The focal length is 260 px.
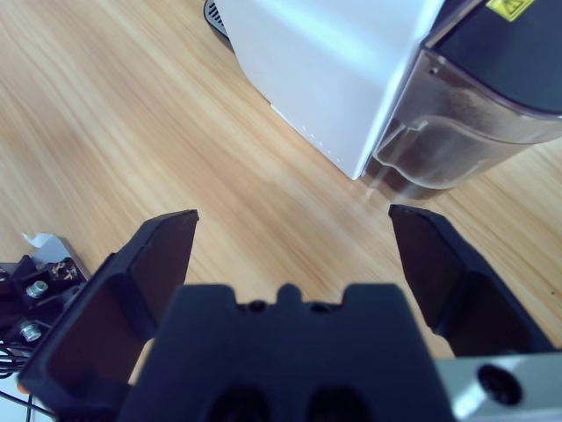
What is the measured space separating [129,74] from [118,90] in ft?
0.079

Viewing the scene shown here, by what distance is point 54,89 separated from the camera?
0.329 metres

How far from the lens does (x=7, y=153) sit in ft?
1.057

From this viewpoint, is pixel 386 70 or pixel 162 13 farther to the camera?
pixel 162 13

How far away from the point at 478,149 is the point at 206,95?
0.278 m

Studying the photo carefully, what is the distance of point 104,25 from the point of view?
0.335 meters

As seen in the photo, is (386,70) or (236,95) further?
(236,95)

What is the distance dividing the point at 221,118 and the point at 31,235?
0.263 meters

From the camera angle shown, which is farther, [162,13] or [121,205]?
[162,13]

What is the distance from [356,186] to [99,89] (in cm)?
33.5

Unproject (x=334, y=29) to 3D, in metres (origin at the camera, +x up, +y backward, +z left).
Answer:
(0.095, -0.126, -0.022)

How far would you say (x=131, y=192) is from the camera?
29.3 cm

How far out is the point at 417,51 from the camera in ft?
0.343

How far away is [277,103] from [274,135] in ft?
0.107

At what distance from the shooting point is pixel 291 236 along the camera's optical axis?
0.869ft

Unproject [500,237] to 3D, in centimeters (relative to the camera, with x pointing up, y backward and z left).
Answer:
(-1.3, -24.1, -19.8)

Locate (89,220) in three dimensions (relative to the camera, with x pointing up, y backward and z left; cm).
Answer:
(0.4, -29.3, 22.5)

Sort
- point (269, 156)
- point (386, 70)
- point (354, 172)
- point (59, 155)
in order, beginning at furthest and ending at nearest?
point (59, 155), point (269, 156), point (354, 172), point (386, 70)

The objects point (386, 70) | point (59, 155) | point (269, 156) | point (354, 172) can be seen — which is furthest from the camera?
point (59, 155)

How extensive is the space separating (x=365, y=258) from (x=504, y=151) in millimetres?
149

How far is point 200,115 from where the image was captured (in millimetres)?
297

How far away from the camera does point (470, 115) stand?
10.8 cm

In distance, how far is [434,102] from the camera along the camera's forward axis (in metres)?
0.116
